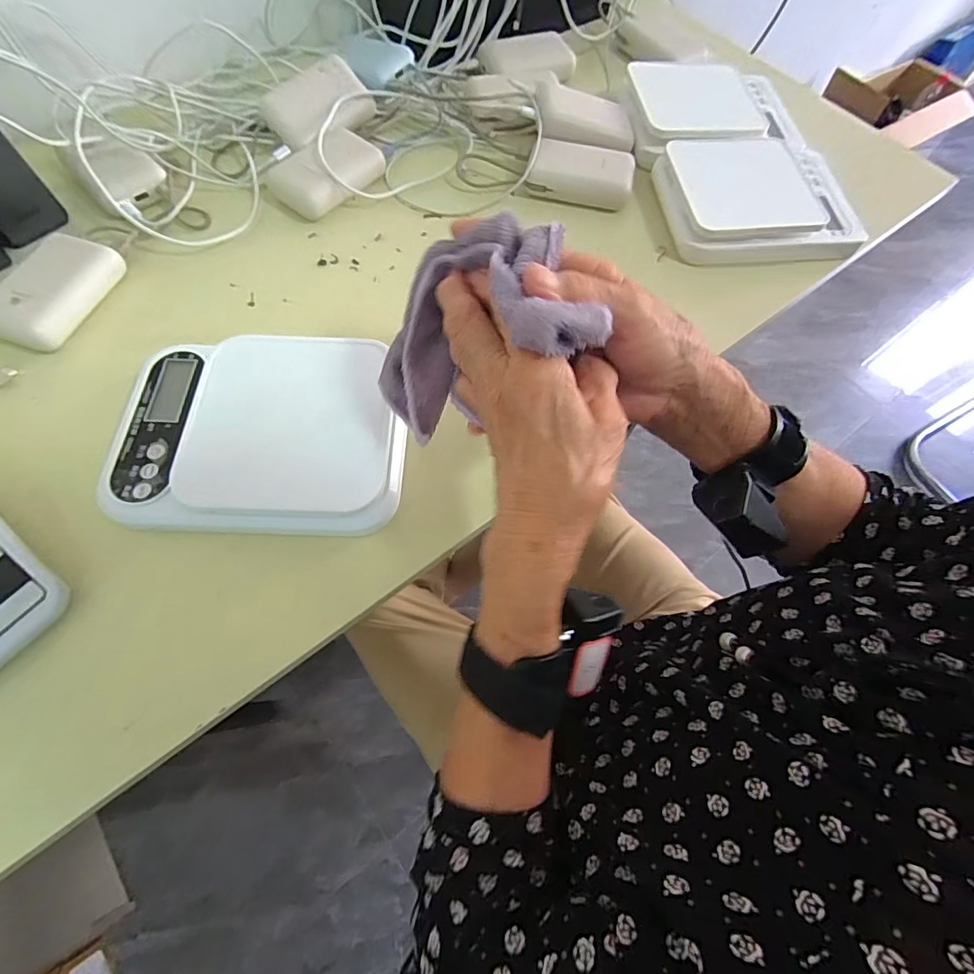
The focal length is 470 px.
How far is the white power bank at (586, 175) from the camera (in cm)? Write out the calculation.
Endpoints: (529, 167), (632, 185)
True span ≈ 10.2 cm
Apparent span = √((632 - 529)² + (185 - 167)²) = 105 px
Depth = focal length × true span / apparent span = 470 × 10.2 / 105 = 45.7 cm
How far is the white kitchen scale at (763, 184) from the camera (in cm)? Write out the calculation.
Endpoints: (659, 205), (846, 199)
True span ≈ 18.0 cm
Apparent span = √((846 - 659)² + (205 - 199)²) = 187 px
Depth = focal length × true span / apparent span = 470 × 18.0 / 187 = 45.2 cm
